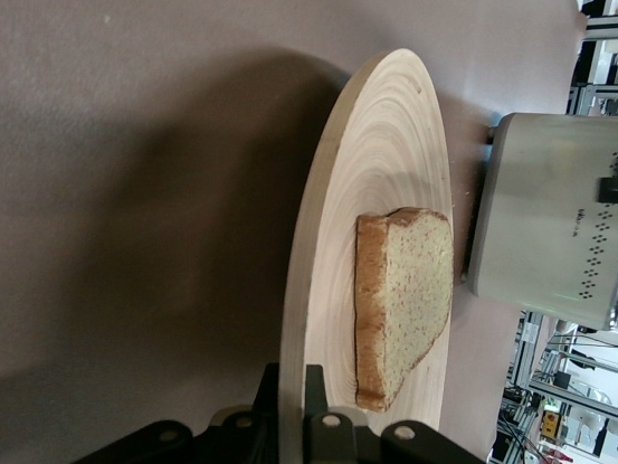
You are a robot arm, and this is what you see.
depth from camera for pixel 134,274
Give it in centimeters.
Answer: 17.1 centimeters
depth from camera for pixel 570,178
Give it in centimeters.
Answer: 47.1 centimeters
depth from camera for pixel 322,349
Give it in centimeters.
Answer: 21.6 centimeters
depth from camera for pixel 419,144
Give it in centimeters.
Answer: 28.8 centimeters
depth from camera for pixel 160,202
Give it in centimeters.
Answer: 17.4 centimeters
depth from camera for pixel 409,176
Give it in centimeters.
Answer: 28.9 centimeters
what is distance of pixel 225,284 to the camera
Give it in centimeters.
Answer: 21.1 centimeters
distance from pixel 409,176 to pixel 322,349? Give it in centimeters.
Answer: 13.5 centimeters
